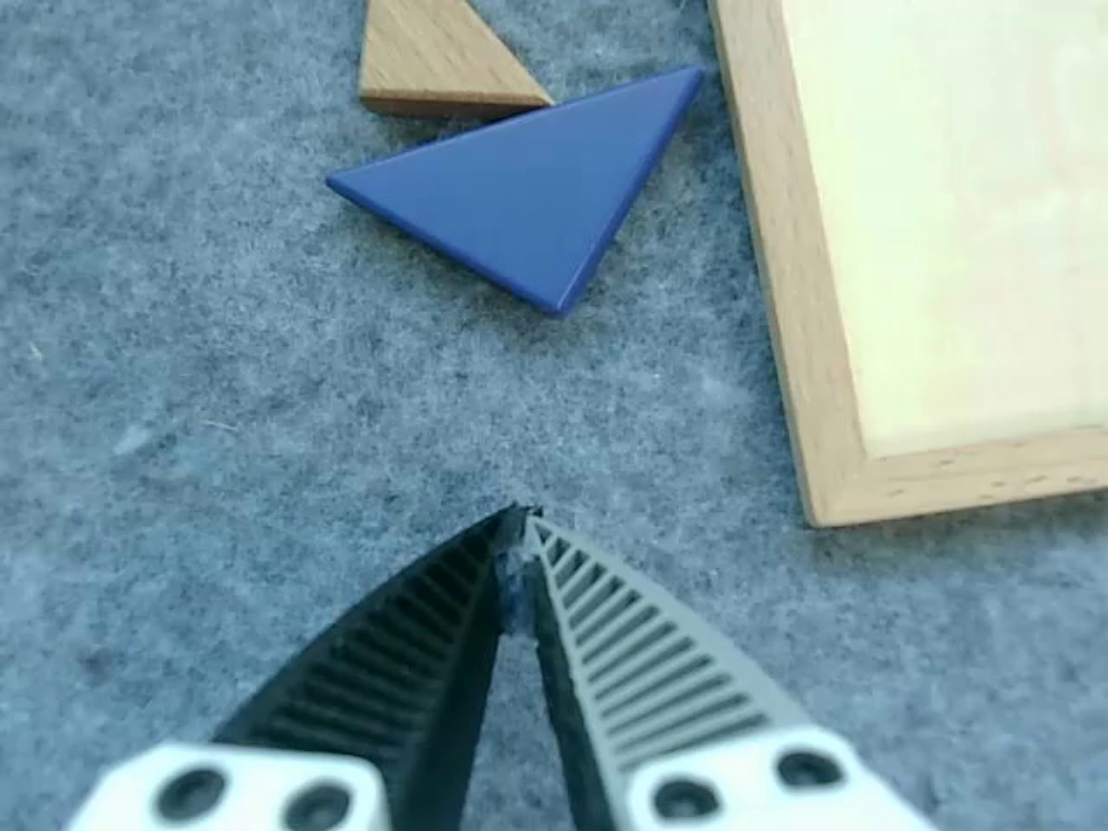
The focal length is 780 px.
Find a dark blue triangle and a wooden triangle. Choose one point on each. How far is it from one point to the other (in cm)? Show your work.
Dark blue triangle: at (528, 189), depth ~ 12.7 cm
Wooden triangle: at (435, 59), depth ~ 13.2 cm
Gap in the image plane ~ 2.8 cm
Depth gap = 13.2 - 12.7 = 0.5 cm
Straight-line distance = sqrt(gap in the image plane**2 + depth gap**2) = sqrt(2.8**2 + 0.5**2) = 2.8 cm
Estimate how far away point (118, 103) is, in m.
0.15
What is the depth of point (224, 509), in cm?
13.9
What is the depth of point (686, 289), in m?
0.13
